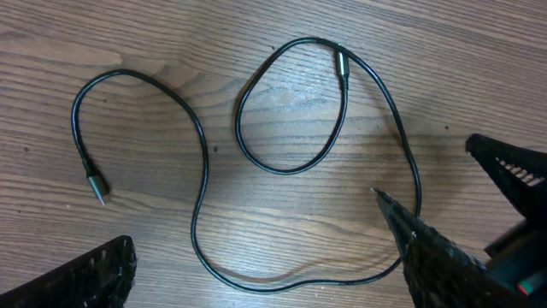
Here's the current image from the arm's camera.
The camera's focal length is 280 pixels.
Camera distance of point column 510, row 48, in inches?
Roughly 11.0 in from the viewpoint.
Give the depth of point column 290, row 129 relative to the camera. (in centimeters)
Estimated at 26.9 cm.
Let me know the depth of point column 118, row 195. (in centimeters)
Point column 118, row 195 sits about 26.2 cm away.
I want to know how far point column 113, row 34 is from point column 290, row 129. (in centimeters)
I'd say 17.4 cm.
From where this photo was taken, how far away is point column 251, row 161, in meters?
I'd estimate 0.269 m.
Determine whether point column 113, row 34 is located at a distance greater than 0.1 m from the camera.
Yes
